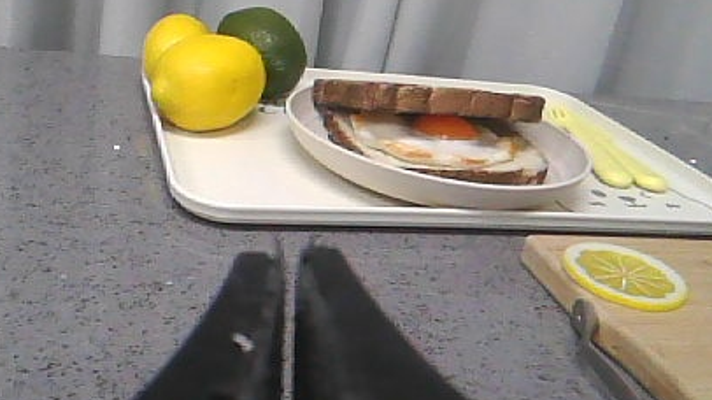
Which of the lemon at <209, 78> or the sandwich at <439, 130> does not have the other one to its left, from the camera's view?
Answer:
the lemon
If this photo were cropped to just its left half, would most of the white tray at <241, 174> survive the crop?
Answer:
yes
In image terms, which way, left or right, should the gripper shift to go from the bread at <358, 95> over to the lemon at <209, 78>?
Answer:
left
